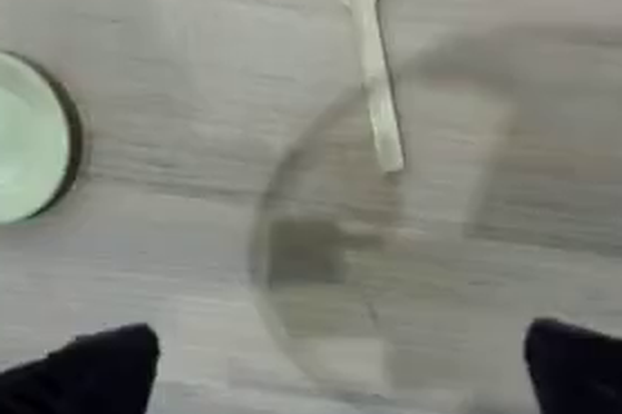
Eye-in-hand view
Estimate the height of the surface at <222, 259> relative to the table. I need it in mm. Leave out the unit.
0
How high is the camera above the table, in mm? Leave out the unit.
380
